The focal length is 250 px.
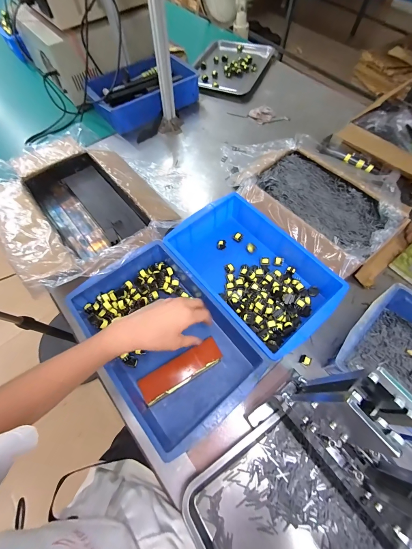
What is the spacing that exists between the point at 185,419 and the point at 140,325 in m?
0.240

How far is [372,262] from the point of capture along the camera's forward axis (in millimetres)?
634

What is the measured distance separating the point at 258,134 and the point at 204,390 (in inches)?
33.27

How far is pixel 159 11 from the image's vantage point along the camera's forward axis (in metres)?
0.606

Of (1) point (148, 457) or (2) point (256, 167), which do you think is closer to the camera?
(1) point (148, 457)

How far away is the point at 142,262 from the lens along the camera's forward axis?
58.7 centimetres

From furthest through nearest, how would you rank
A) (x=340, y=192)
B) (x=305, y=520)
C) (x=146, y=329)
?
1. (x=340, y=192)
2. (x=305, y=520)
3. (x=146, y=329)

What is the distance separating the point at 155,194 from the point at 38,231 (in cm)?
30.9

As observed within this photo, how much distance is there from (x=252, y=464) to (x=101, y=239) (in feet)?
2.031

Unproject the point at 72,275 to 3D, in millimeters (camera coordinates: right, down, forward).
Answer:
(-281, 1, 518)

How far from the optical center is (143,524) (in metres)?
0.370

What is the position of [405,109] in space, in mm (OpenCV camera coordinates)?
(627, -520, 772)

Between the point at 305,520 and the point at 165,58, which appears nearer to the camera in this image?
the point at 305,520

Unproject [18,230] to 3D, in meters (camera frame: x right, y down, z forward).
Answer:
(-0.430, -0.101, 0.562)

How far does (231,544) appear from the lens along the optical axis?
1.279 feet

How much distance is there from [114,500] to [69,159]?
2.697ft

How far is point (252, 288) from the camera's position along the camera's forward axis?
548mm

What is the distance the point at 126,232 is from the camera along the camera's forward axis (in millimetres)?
668

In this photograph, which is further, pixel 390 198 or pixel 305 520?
pixel 390 198

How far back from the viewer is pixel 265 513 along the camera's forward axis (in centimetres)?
40.6

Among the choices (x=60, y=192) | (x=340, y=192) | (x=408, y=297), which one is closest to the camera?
(x=408, y=297)

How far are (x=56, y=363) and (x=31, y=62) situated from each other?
1.359 m

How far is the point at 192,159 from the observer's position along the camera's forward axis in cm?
82.4
